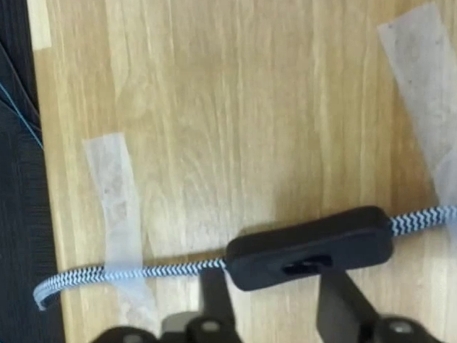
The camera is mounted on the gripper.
gripper aperture needed for the black inline switch in cm? 1.8 cm
I'm curious how long the black inline switch is. In cm, please. 5.6 cm
